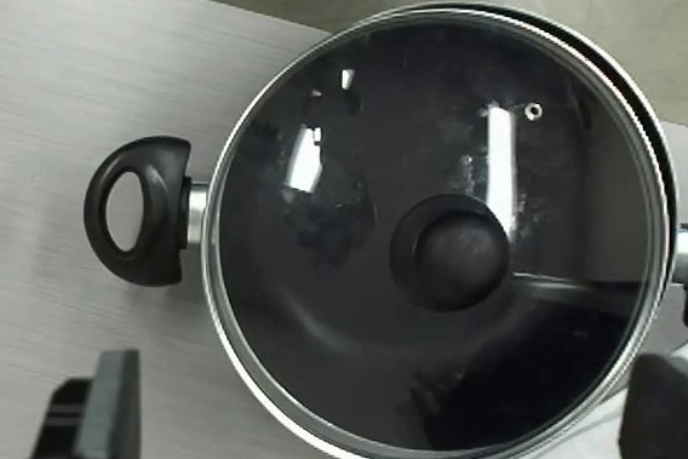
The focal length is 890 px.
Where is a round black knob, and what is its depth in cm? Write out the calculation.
Location: (449, 253)
Edges: (401, 288), (495, 218)
Span in pixels = sqrt((495 - 401)^2 + (288 - 218)^2) = 117 px
Actual span: about 5.6 cm
Distance = focal length * actual span / span in pixels = 890 * 5.6 / 117 = 42.6 cm
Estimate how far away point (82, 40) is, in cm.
56.5
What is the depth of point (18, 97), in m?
0.57
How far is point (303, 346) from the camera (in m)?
0.54
